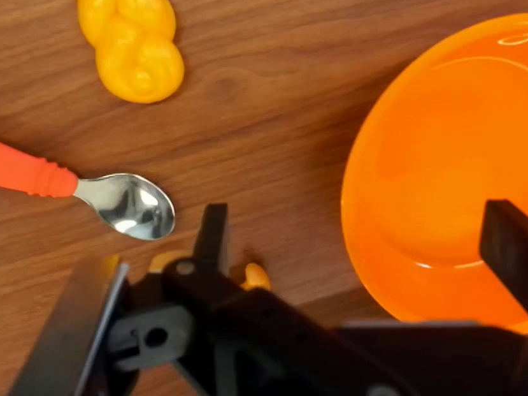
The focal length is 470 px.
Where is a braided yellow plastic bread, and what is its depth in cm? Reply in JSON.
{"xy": [127, 18], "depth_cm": 19.7}
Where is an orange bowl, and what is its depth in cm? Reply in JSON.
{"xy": [520, 117], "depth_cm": 25.4}
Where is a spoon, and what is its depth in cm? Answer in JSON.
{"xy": [127, 199], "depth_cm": 23.5}
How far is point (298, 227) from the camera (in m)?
0.26
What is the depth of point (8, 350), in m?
0.26
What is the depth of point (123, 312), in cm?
10.5
